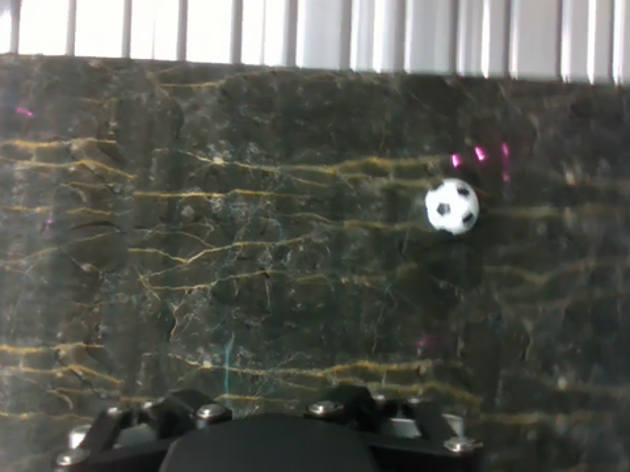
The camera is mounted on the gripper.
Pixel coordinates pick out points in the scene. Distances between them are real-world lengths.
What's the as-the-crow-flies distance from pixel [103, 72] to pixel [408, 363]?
Best guess: 30.4 centimetres.

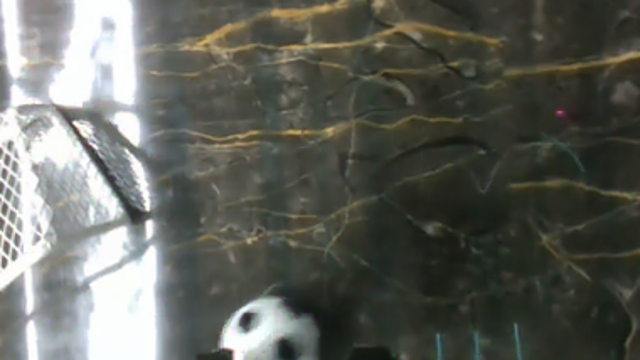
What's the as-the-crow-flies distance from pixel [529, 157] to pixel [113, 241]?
Best guess: 16.9 centimetres.

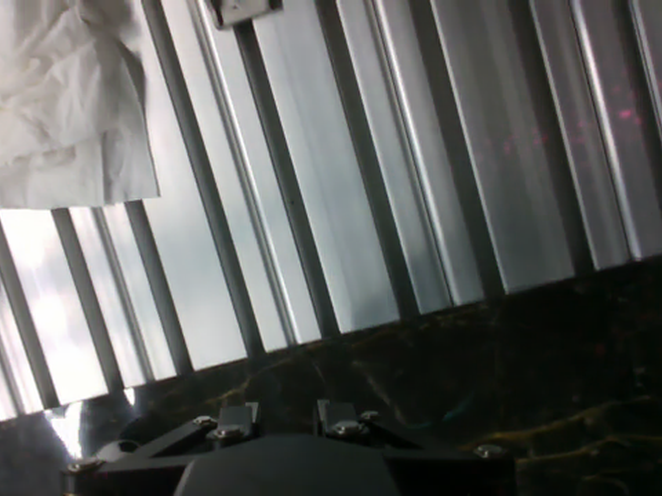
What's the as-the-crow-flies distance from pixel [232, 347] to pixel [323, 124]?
Best guess: 12.0 centimetres.

